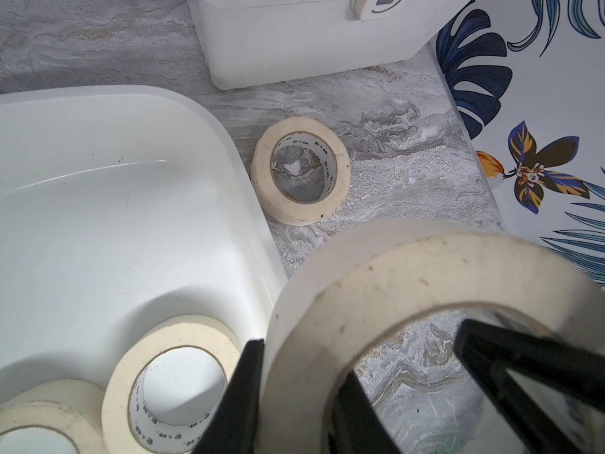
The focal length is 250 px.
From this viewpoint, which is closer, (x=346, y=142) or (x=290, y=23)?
(x=290, y=23)

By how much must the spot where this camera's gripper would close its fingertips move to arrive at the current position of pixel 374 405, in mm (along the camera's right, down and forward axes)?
(88, 151, 217)

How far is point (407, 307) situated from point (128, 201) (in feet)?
0.935

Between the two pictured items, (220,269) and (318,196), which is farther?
(318,196)

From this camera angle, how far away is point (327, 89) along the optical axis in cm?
34.3

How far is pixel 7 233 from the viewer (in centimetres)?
22.5

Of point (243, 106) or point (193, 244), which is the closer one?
point (193, 244)

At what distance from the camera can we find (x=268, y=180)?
263 mm

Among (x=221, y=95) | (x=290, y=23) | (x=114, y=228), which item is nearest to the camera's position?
(x=290, y=23)

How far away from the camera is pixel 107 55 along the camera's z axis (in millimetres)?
266

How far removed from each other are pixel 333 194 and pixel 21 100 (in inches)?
10.47

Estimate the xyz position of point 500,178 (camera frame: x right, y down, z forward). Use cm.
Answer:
(34.8, -8.1, 45.4)

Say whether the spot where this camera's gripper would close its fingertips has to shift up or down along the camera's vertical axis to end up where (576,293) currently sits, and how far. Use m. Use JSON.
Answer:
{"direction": "up", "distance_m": 0.030}

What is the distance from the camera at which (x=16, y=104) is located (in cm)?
16.8

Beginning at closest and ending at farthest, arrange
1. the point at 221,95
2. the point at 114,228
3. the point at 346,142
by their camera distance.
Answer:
the point at 114,228 → the point at 221,95 → the point at 346,142

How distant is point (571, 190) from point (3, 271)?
0.680m

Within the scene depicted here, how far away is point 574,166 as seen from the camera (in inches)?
14.31

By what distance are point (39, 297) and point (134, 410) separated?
130 millimetres

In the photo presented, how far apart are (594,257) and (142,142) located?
608mm

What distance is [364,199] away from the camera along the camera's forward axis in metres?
0.337

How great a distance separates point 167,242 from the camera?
0.862 feet

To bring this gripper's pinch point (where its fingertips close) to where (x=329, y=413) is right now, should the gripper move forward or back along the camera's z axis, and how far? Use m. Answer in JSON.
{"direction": "back", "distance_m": 0.031}

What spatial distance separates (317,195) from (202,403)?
240mm

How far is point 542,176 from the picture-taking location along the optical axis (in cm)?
39.8

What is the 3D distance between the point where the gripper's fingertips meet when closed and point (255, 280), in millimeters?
192

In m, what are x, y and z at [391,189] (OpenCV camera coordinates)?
(0.122, -0.050, 0.352)

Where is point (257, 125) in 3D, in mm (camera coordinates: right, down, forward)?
(-56, -119, 307)
